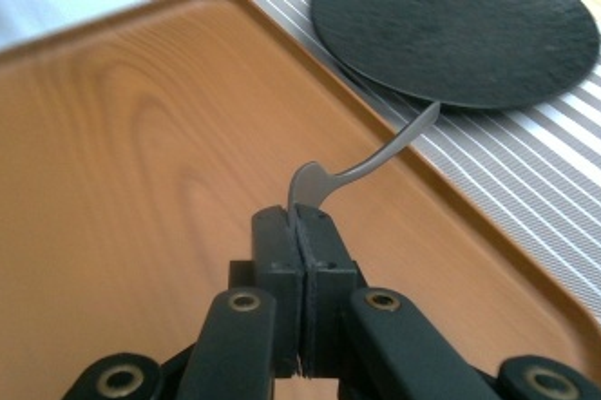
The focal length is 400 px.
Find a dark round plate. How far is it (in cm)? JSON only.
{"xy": [457, 46], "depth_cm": 29.7}
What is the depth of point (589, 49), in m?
0.274
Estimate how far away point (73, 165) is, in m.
0.243
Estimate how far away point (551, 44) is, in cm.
28.6
